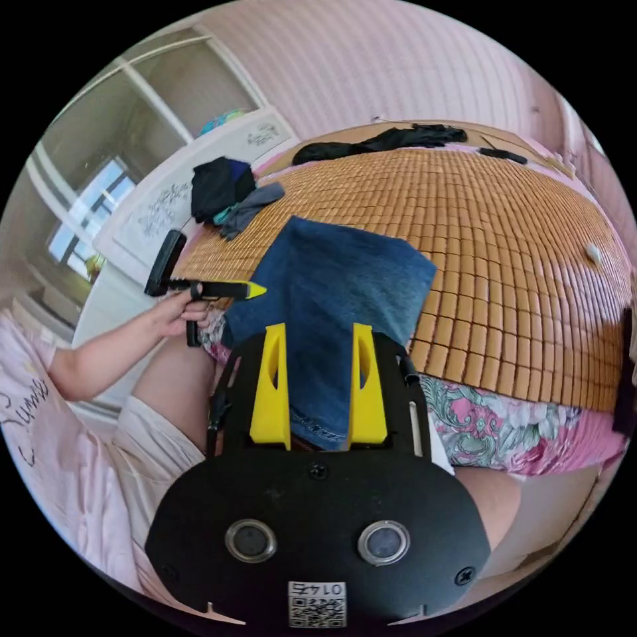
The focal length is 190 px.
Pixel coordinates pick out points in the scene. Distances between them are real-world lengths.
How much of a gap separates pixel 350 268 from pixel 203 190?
0.914 meters

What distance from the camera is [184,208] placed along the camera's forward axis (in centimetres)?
95.0

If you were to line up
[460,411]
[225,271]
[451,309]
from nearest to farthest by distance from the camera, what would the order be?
[460,411]
[451,309]
[225,271]

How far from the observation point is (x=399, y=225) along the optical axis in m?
0.361

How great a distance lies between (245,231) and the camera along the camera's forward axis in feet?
2.225

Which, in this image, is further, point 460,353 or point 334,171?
point 334,171

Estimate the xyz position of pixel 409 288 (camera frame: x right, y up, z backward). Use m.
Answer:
(0.122, 0.050, -0.230)

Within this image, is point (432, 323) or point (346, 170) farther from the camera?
point (346, 170)

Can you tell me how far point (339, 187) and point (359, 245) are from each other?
1.519 ft

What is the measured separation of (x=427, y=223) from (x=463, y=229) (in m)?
0.081

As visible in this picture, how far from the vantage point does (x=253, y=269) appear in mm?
511

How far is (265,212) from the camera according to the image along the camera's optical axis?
0.683 meters

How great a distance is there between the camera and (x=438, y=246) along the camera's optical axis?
0.970 ft

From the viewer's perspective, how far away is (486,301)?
0.220 m

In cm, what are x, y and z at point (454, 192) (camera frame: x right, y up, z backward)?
(35.5, 34.8, -33.5)

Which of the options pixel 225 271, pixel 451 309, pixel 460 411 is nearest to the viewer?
pixel 460 411

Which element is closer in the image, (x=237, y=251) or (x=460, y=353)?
(x=460, y=353)

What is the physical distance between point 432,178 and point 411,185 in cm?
8.2

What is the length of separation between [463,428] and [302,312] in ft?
0.979

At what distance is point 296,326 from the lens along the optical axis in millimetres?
307

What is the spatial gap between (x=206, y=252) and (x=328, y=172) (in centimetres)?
69.7

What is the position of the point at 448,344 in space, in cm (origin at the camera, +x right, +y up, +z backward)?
(18.3, -2.7, -22.6)

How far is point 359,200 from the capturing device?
0.471 metres
